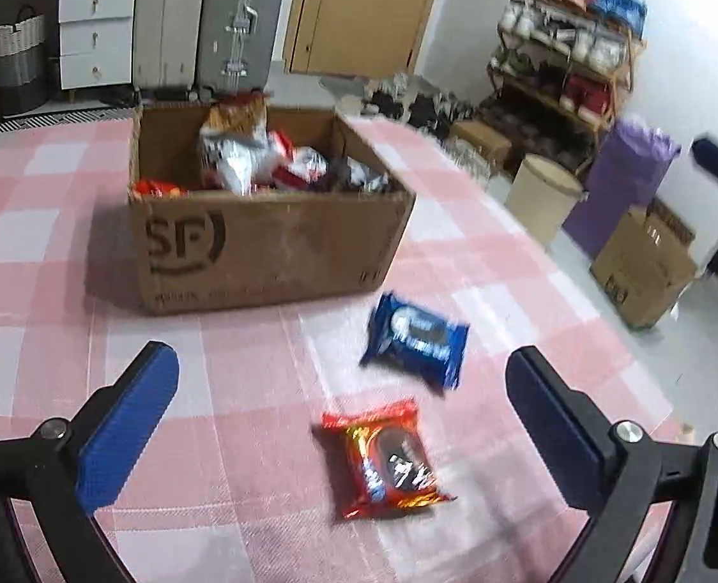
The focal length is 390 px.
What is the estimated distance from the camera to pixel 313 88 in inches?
88.84

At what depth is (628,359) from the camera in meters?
0.39

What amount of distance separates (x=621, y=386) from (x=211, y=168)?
0.46m

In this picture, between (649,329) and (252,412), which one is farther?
(649,329)

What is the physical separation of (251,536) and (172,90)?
194.4cm

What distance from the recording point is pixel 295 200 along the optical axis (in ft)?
0.81

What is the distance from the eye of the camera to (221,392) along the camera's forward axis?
0.26 meters

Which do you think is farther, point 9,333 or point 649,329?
point 649,329

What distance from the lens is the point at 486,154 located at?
5.870 feet

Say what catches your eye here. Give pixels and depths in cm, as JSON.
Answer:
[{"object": "checked tablecloth", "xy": [33, 241], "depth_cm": 29.5}, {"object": "cardboard box", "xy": [263, 248], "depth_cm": 26.5}]

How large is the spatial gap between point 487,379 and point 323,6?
2.71 meters

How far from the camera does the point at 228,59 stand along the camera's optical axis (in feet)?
5.17

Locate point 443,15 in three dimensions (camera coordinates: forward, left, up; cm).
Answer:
(253.0, -70.6, 215.4)

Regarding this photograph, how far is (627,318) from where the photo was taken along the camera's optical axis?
1381 mm

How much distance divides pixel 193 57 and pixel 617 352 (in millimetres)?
1929

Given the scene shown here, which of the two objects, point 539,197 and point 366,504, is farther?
point 539,197

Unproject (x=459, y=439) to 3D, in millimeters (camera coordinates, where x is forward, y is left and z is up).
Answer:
(281, -76, -114)

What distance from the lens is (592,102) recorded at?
144.0cm
